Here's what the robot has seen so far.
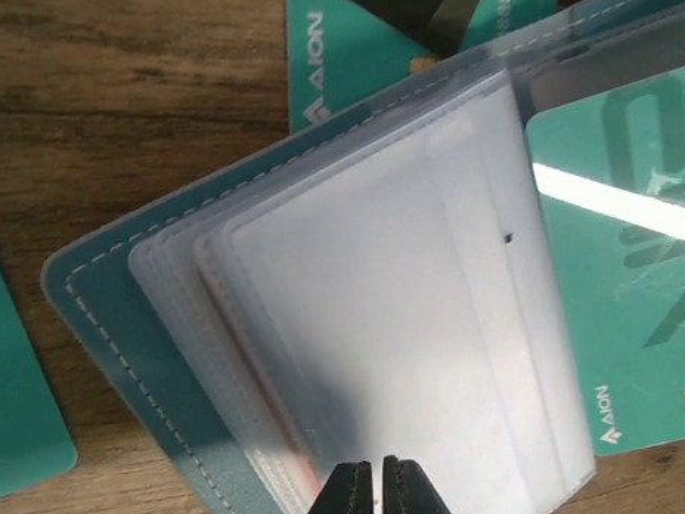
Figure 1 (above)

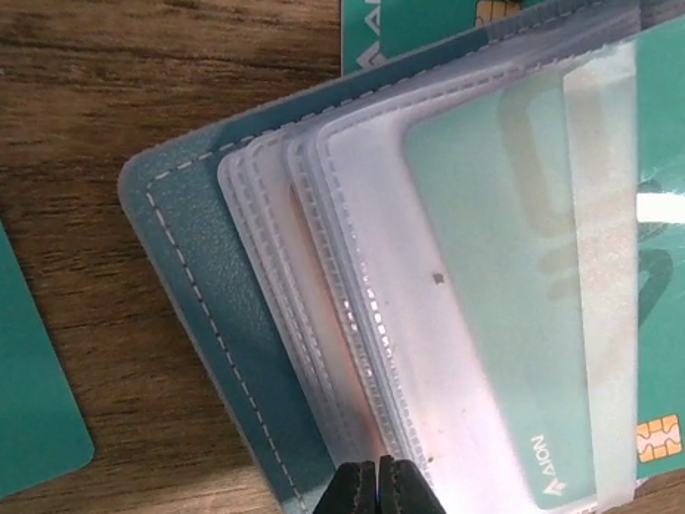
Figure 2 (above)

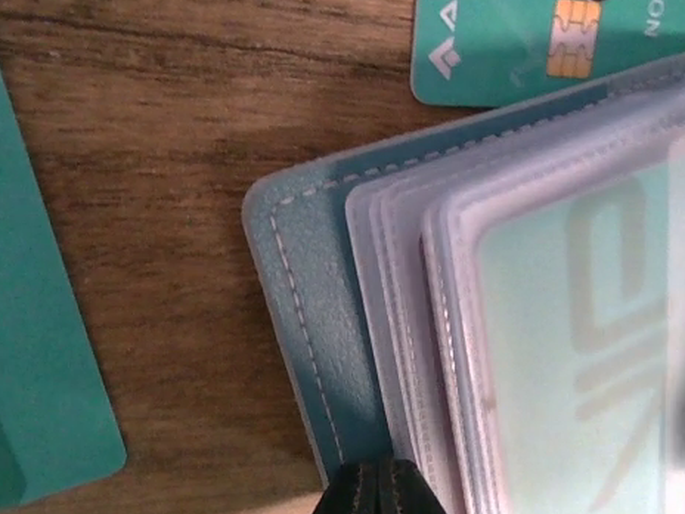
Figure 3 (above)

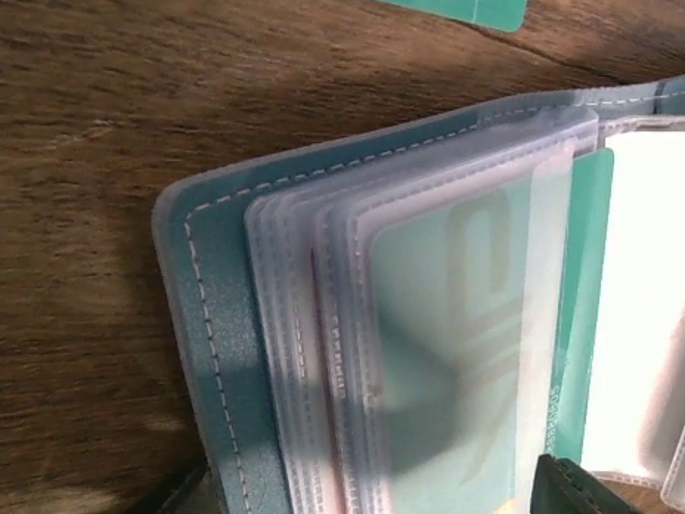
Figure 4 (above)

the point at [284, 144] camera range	8.6 cm
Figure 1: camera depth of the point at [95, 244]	9.1 cm
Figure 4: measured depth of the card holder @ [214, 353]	7.6 cm
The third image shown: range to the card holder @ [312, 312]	7.9 cm
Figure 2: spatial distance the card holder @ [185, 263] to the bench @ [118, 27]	3.1 cm
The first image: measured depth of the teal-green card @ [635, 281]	10.9 cm
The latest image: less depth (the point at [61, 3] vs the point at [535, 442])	the point at [61, 3]
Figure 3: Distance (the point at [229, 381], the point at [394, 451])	2.7 cm
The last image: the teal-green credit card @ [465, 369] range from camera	9.0 cm
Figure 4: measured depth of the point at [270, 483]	8.5 cm
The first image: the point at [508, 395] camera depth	10.9 cm
